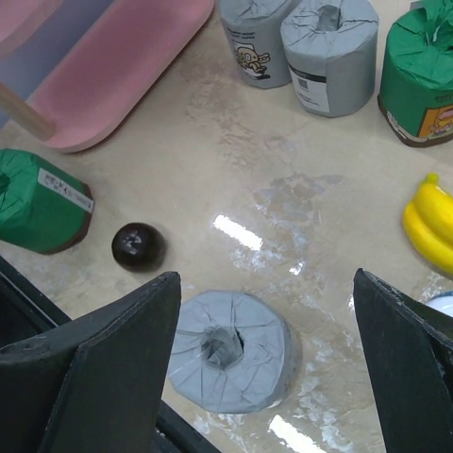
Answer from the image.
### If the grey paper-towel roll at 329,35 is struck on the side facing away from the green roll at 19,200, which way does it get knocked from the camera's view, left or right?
left

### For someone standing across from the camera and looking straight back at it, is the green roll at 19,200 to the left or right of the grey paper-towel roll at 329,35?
right

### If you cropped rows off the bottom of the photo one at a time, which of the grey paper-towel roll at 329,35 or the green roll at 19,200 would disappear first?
the green roll

